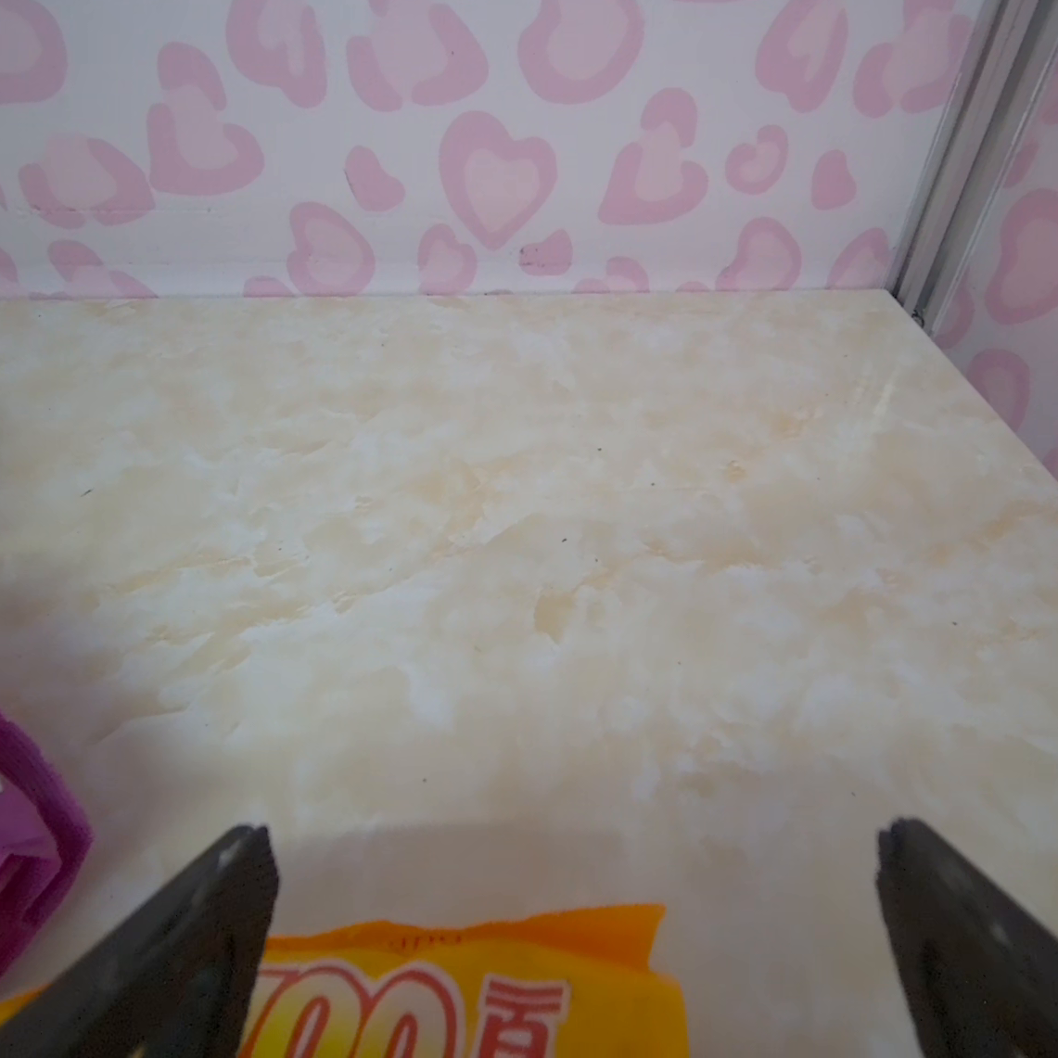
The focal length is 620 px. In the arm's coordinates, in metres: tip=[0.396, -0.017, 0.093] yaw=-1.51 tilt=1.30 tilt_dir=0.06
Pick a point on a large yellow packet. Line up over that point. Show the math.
Large yellow packet: at (543, 986)
Going straight down, the gripper lands at: (564, 954)
Offset right in the picture ≈ -0.004 m
Offset up in the picture ≈ -0.005 m
Picture right, in the arm's axes = (cos(yaw), sin(yaw)) = (cos(-1.51), sin(-1.51)) = (0.061, -0.998)
Picture up, in the arm's axes = (-sin(yaw), cos(yaw)) = (0.998, 0.061)
Move = offset right × picture right + offset up × picture up = -0.004 × (0.061, -0.998) + (-0.005) × (0.998, 0.061) = (-0.005, 0.004) m
Goal = tip + move = (0.396, -0.017) + (-0.005, 0.004) = (0.391, -0.013) m
Length of the move = √((-0.005)² + 0.004²) = 0.006 m
Already lined up (within 0.02 m)? 0.006 < 0.02, so yes
